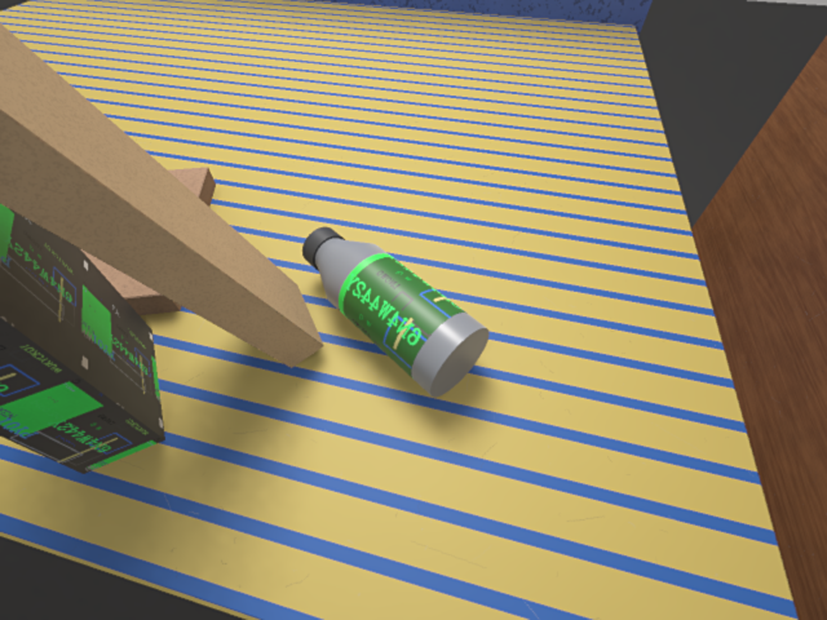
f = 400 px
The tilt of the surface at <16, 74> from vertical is 21°.
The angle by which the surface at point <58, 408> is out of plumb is 0°.
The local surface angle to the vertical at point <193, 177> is 90°.
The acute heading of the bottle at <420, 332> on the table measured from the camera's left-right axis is 46°.
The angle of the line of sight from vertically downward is 38°.
